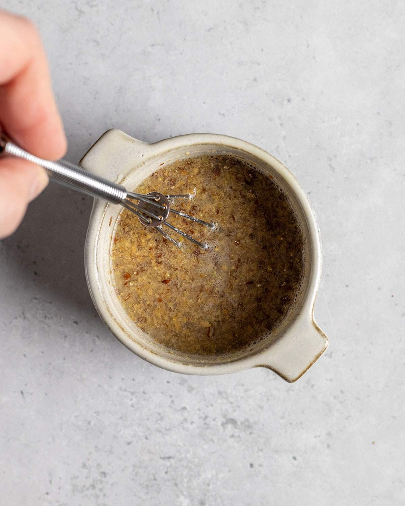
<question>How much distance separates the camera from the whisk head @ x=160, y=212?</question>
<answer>291 millimetres.</answer>
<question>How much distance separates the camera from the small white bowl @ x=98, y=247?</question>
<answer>279 millimetres.</answer>
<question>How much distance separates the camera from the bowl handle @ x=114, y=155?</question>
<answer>274 millimetres.</answer>
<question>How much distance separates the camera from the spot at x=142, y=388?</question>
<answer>314 millimetres.</answer>
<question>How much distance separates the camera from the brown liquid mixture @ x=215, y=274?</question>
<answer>300 millimetres.</answer>
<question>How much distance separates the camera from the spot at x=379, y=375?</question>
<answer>316 millimetres.</answer>
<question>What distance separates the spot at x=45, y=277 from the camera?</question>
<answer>315 millimetres.</answer>
